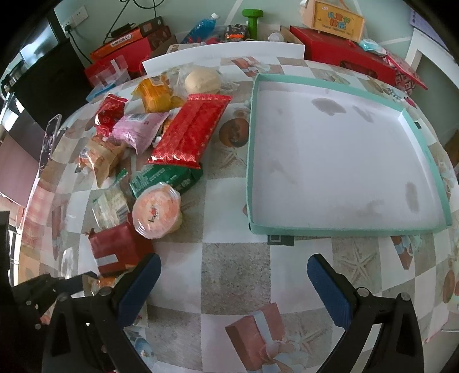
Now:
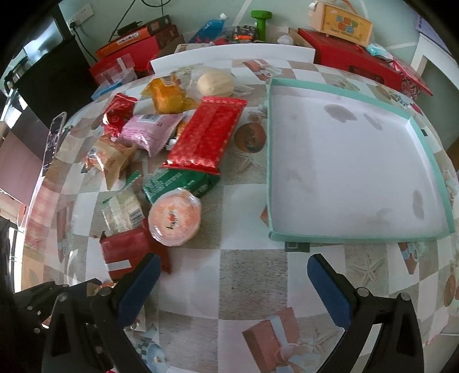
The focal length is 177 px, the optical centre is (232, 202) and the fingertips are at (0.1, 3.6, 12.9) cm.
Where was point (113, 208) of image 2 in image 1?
[102, 205]
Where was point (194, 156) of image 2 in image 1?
[176, 151]
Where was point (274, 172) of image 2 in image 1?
[256, 165]
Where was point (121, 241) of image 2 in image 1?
[107, 235]
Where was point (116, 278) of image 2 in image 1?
[105, 272]
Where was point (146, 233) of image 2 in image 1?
[130, 227]
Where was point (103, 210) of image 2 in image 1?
[93, 207]
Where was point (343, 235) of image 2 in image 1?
[331, 229]
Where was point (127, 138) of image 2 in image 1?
[117, 137]
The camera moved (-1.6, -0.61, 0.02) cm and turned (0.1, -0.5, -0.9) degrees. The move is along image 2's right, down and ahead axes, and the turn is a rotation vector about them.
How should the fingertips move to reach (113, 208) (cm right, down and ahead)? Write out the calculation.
Same point in image 1: (102, 205)
Lens distortion: too large to triangulate
Depth by eye ≈ 16.6 cm
Right of the camera ≈ -13.3 cm
Down from the camera ≈ 0.7 cm
From the fingertips = (right, down, depth) − fingertips = (-13.3, 0.7, 16.6) − (0.1, 3.6, 12.9) = (-13.4, -2.9, 3.7) cm
If I closed now, would that point be between the fingertips? no
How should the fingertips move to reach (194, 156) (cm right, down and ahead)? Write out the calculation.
Same point in image 1: (176, 151)
Lens distortion: too large to triangulate
Depth by eye ≈ 15.9 cm
Right of the camera ≈ -3.5 cm
Down from the camera ≈ -4.3 cm
From the fingertips = (right, down, depth) − fingertips = (-3.5, -4.3, 15.9) − (0.1, 3.6, 12.9) = (-3.6, -7.9, 3.0) cm
If I closed now, would that point be between the fingertips? no
